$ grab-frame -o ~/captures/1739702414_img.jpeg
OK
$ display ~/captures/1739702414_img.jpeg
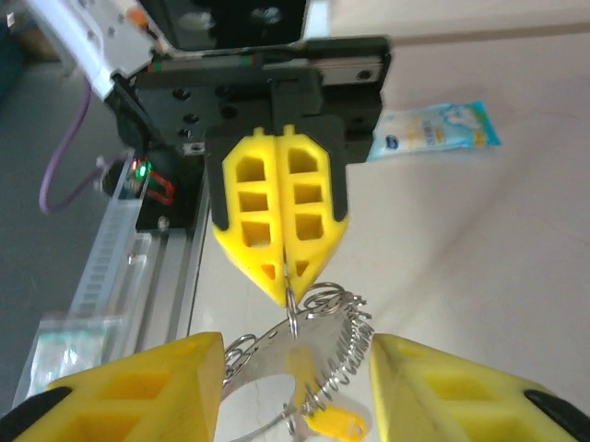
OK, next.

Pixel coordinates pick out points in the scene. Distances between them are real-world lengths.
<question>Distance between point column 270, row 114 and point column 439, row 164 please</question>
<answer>roughly 0.363 metres</answer>
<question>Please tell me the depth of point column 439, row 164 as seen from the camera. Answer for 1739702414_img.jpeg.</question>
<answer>roughly 0.447 metres</answer>
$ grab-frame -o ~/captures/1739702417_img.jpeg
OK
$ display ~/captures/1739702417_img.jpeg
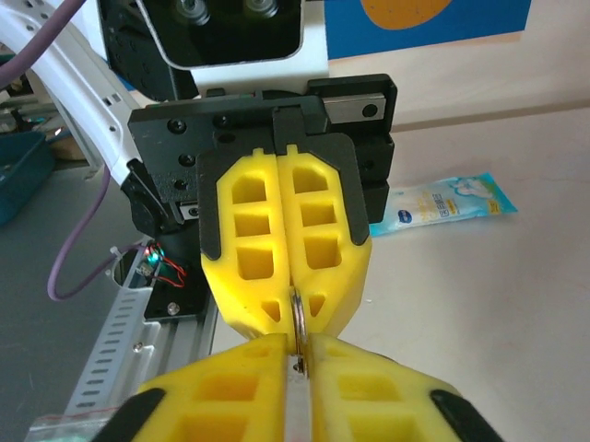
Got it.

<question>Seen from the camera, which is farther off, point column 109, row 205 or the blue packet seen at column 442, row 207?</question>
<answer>point column 109, row 205</answer>
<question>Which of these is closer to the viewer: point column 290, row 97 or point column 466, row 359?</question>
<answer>point column 290, row 97</answer>
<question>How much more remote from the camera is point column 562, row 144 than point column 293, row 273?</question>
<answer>roughly 0.443 metres</answer>
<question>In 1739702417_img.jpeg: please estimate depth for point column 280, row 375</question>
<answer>roughly 0.070 metres</answer>
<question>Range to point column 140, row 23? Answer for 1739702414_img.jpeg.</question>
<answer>roughly 0.367 metres</answer>
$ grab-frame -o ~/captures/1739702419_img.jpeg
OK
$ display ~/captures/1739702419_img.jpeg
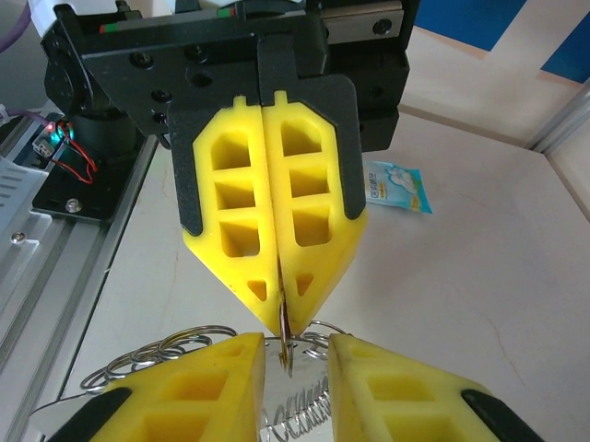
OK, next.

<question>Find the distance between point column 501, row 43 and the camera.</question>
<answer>roughly 0.617 metres</answer>
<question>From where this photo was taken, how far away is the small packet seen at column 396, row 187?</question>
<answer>roughly 0.484 metres</answer>
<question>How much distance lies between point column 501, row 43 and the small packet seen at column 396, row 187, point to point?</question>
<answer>roughly 0.366 metres</answer>
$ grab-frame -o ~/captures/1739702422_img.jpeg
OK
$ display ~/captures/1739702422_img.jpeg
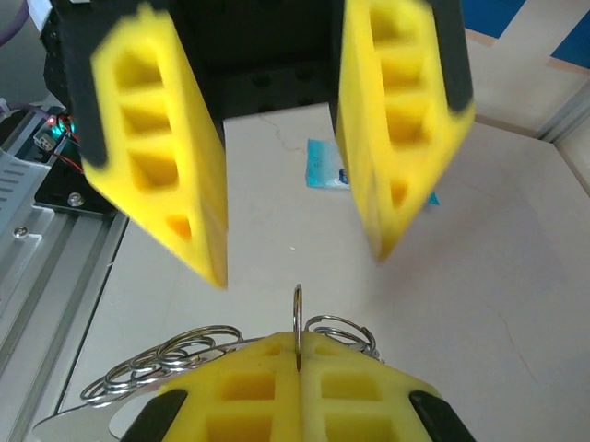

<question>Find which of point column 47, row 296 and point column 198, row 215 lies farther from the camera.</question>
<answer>point column 47, row 296</answer>
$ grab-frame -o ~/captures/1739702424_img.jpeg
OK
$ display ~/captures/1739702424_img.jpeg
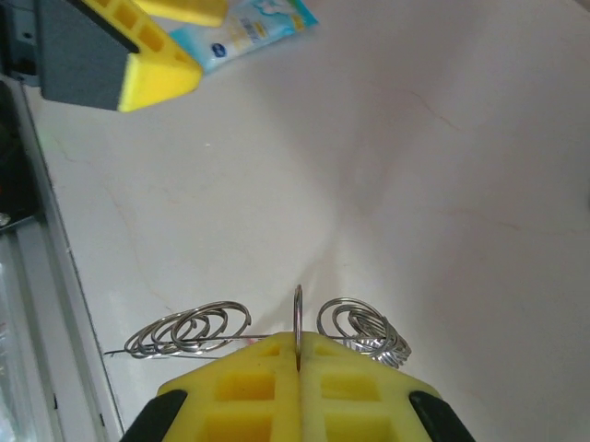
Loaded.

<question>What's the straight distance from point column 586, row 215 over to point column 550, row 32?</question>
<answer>roughly 0.265 metres</answer>
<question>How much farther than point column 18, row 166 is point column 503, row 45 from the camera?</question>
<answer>roughly 0.087 metres</answer>
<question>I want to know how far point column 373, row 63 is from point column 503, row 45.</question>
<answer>roughly 0.173 metres</answer>
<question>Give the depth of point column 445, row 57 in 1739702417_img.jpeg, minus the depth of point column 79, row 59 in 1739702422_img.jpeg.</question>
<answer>0.531 metres</answer>
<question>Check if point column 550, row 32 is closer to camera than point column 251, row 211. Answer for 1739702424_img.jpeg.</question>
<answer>no</answer>
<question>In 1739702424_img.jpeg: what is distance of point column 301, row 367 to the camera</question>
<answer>roughly 0.072 metres</answer>
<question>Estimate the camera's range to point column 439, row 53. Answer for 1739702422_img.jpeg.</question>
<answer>roughly 0.083 metres</answer>
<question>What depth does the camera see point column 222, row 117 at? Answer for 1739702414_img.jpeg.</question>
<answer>roughly 0.147 metres</answer>
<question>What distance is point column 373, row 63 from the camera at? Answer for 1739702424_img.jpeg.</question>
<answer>roughly 0.445 metres</answer>
